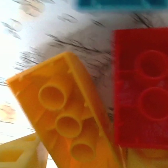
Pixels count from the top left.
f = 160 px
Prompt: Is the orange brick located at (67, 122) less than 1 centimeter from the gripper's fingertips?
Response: no

